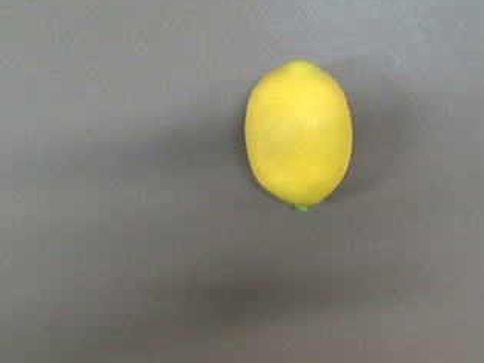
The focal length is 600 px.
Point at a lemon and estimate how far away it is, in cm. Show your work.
Position in the image: (297, 119)
Edges: (298, 60), (298, 208)
Size in pixels = 208 - 60 = 148 px
Actual size ≈ 8.8 cm
Depth = focal length × actual size / size in pixels = 600 × 8.8 / 148 = 35.7 cm
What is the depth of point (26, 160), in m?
0.40
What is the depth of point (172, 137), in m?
0.39
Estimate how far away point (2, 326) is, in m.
0.45
